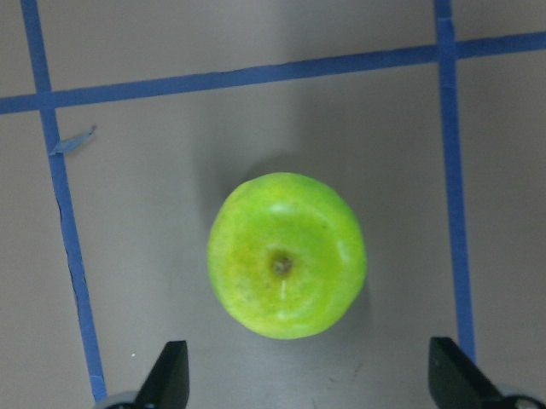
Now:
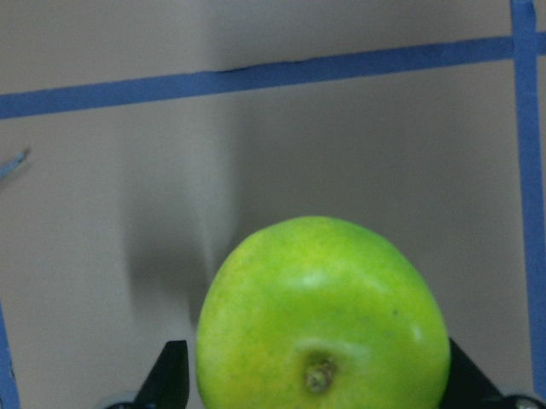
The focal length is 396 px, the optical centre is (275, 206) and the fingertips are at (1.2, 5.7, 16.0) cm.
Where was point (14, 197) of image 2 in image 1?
[85, 160]
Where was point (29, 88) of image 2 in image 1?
[94, 83]
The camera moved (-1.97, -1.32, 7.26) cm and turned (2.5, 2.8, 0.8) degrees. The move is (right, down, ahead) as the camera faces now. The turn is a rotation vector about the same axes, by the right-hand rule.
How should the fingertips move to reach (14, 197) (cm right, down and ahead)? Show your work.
In image 1: (85, 160)
Lens distortion: small
Without the rotation = (85, 160) rotated by (-2.5, -2.8, -0.8) degrees = (61, 179)
Disparity in x = 61 − 14 = 47 px
Pixels from centre = 61 − 275 = -214 px
Depth = (focal length × move right − pixels from centre × move ahead) ÷ disparity = (396 × (-1.97) − (-214) × 7.26) ÷ 47 = (-780.12 − (-1553.64)) ÷ 47 = 773.52 ÷ 47 = 16.5 cm
Right of the camera = (x − centre x) × depth ÷ focal length = (14 − 275) × 16.5 ÷ 396 = -10.9 cm
Down from the camera = (y − centre y) × depth ÷ focal length = (197 − 206) × 16.5 ÷ 396 = -0.4 cm
From the fingertips = (right, down, depth) − fingertips = (-10.9, -0.4, 16.5) − (1.2, 5.7, 16.0) = (-12.1, -6.1, 0.5) cm
Between the fingers? no
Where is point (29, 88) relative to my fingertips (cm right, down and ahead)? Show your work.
In image 1: (94, 83)
Lens distortion: small
Without the rotation = (94, 83) rotated by (-2.5, -2.8, -0.8) degrees = (71, 102)
Disparity in x = 71 − 29 = 42 px
Pixels from centre = 71 − 275 = -204 px
Depth = (focal length × move right − pixels from centre × move ahead) ÷ disparity = (396 × (-1.97) − (-204) × 7.26) ÷ 42 = (-780.12 − (-1481.04)) ÷ 42 = 700.92 ÷ 42 = 16.7 cm
Right of the camera = (x − centre x) × depth ÷ focal length = (29 − 275) × 16.7 ÷ 396 = -10.4 cm
Down from the camera = (y − centre y) × depth ÷ focal length = (88 − 206) × 16.7 ÷ 396 = -5.0 cm
From the fingertips = (right, down, depth) − fingertips = (-10.4, -5.0, 16.7) − (1.2, 5.7, 16.0) = (-11.6, -10.7, 0.7) cm
Between the fingers? no
